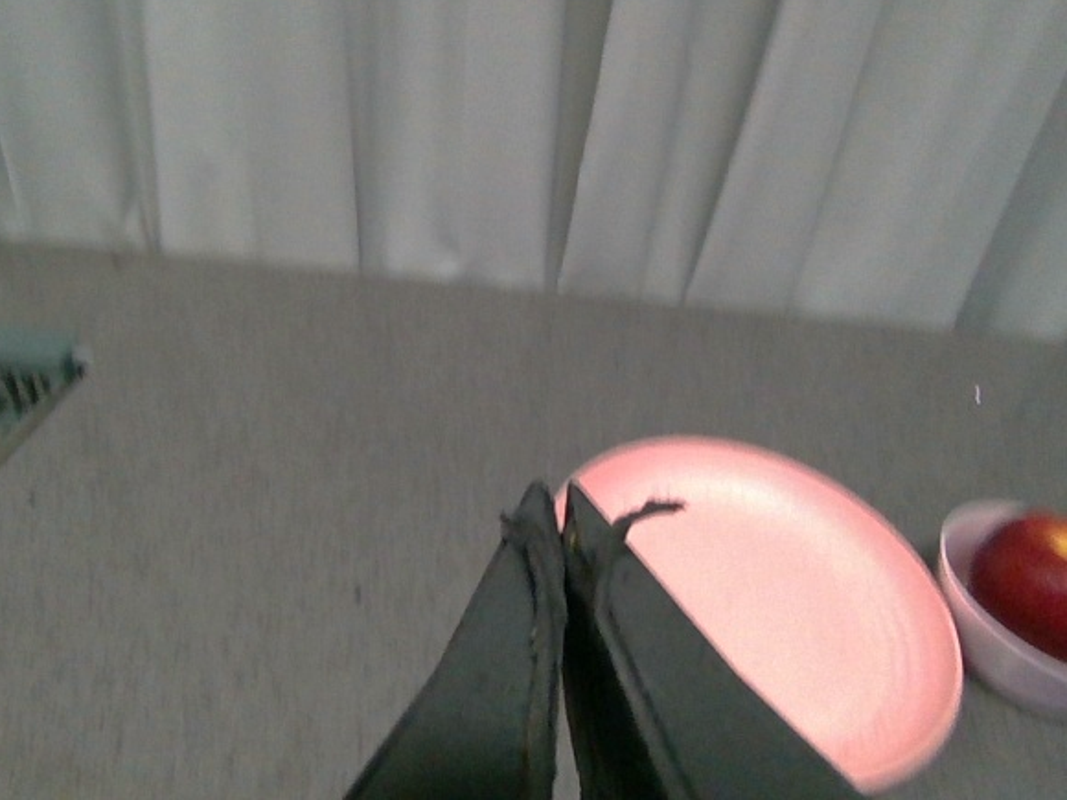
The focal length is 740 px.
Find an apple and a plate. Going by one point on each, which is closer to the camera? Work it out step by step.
Apple: at (1020, 565), depth ≈ 39.1 cm
Plate: at (795, 578), depth ≈ 44.5 cm
Comparison: 39.1 < 44.5
Closer to the camera: apple
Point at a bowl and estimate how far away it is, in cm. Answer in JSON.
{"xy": [1027, 675], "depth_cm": 37.6}
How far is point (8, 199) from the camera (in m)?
0.754
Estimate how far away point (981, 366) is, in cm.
67.3
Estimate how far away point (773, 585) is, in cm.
43.9
